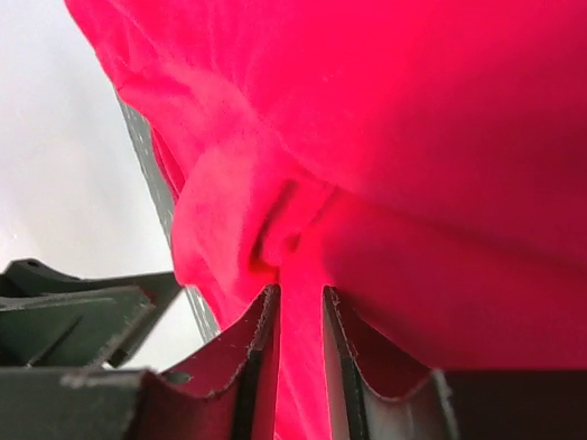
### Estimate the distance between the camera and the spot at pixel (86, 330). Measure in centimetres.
about 22.9 cm

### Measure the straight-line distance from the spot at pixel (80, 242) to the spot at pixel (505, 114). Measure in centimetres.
about 49.7 cm

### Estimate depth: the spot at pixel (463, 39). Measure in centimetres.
about 6.8 cm

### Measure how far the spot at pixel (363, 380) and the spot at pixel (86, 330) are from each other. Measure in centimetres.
about 19.8 cm

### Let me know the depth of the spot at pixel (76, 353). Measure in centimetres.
about 23.0 cm

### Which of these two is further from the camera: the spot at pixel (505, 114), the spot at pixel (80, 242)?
the spot at pixel (80, 242)

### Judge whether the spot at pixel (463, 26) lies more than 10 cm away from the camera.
no

